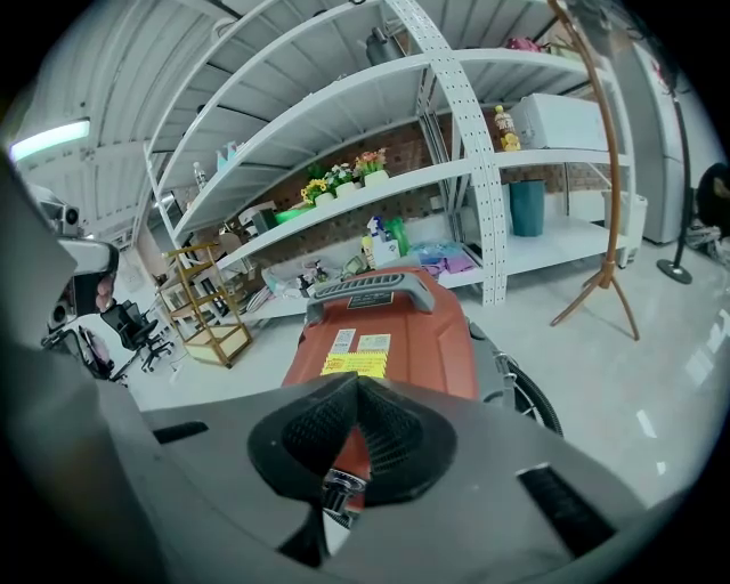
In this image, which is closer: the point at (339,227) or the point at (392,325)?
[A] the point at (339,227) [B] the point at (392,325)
B
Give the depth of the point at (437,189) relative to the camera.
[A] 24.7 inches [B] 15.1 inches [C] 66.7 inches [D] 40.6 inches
D
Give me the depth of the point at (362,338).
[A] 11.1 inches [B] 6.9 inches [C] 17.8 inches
B
